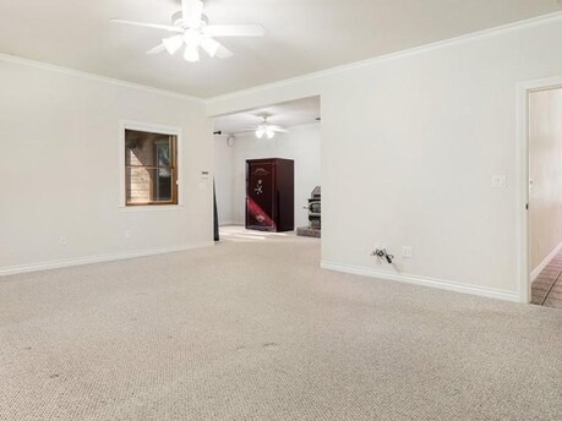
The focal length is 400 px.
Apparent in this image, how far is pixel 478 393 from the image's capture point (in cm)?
205

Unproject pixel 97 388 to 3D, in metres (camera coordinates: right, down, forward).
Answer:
(-0.97, 0.94, 2.13)

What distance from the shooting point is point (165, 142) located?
663 centimetres

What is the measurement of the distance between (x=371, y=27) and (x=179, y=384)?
11.2 ft

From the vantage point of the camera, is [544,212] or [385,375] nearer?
[385,375]

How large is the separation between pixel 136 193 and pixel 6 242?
1899 mm

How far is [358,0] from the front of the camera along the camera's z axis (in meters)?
3.19

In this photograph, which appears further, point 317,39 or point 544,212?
point 544,212

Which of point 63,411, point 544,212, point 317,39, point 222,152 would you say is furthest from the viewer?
point 222,152

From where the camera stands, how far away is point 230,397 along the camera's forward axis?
2.03 m

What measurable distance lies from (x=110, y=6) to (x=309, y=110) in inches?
188

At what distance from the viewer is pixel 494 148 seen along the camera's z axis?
3.80m

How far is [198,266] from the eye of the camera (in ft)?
17.6

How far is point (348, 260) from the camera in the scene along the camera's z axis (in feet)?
16.3

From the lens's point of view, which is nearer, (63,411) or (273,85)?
(63,411)

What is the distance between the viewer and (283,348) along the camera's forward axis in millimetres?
2629

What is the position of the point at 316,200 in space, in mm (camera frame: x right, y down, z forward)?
(809, -239, 8967)

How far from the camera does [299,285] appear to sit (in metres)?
4.30

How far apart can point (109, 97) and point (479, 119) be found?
4.86 metres

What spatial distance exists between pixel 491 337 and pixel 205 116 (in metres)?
5.70

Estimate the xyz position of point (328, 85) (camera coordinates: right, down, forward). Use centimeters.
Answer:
(62, -163, 509)

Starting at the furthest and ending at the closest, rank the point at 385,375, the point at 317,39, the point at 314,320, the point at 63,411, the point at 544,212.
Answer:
the point at 544,212 > the point at 317,39 > the point at 314,320 > the point at 385,375 > the point at 63,411

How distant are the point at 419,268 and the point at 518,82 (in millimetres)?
2081
